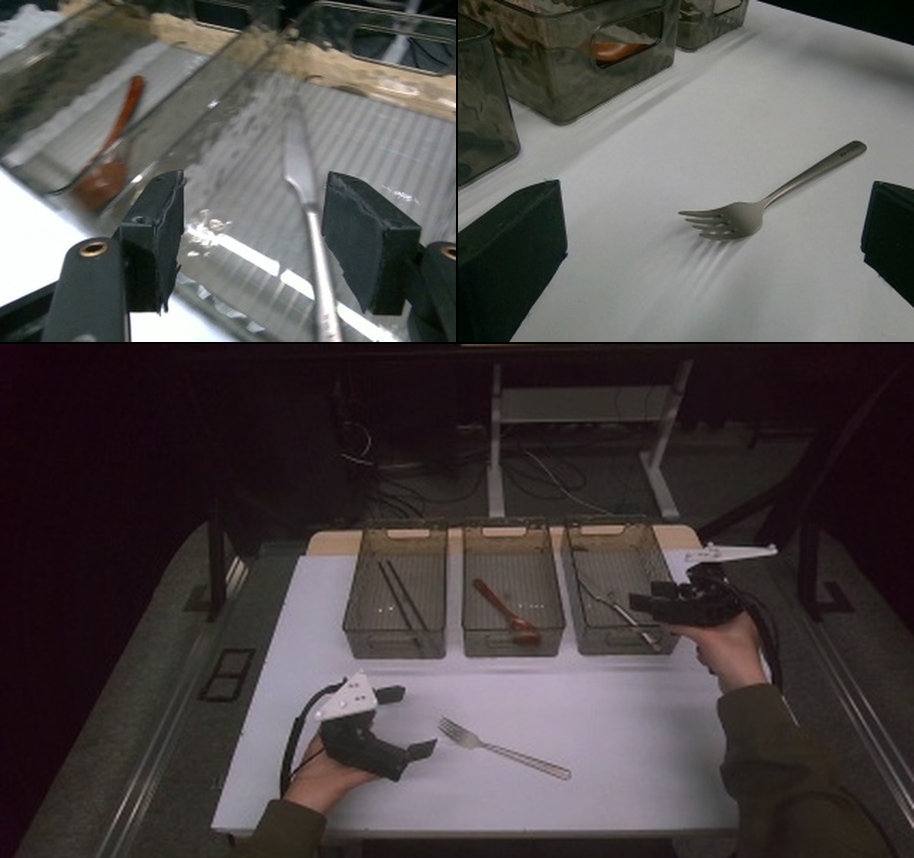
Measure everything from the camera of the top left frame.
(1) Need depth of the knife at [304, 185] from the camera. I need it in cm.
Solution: 24.2
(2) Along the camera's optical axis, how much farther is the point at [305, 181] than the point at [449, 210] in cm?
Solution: 4.2
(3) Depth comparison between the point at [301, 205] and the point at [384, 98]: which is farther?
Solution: point at [384, 98]
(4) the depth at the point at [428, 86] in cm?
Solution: 26.6
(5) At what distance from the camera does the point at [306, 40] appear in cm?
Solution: 28.5
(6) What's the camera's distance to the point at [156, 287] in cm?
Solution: 7.2
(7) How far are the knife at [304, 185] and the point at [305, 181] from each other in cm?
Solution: 0.4
